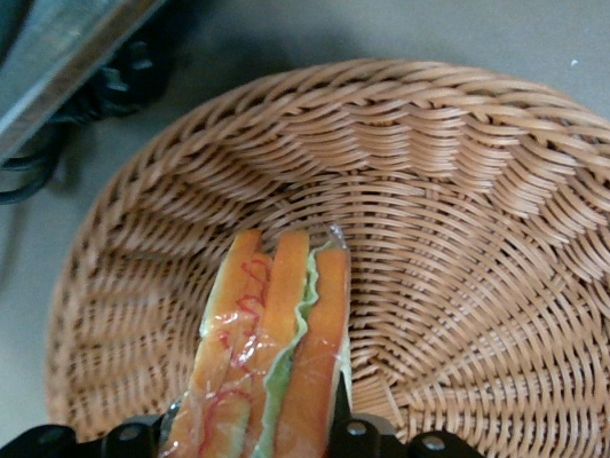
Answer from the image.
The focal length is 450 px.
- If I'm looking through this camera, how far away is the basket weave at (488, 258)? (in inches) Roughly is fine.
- The camera is 7in from the basket weave at (488, 258).
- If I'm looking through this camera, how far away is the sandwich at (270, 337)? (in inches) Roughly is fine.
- The camera is 5in from the sandwich at (270, 337).
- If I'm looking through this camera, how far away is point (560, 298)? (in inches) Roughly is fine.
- The camera is 7in from point (560, 298).
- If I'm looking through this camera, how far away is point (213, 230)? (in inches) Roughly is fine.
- The camera is 9in from point (213, 230).
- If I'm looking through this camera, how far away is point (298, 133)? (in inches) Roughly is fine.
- The camera is 7in from point (298, 133).
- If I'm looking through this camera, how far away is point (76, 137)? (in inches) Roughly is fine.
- The camera is 10in from point (76, 137).
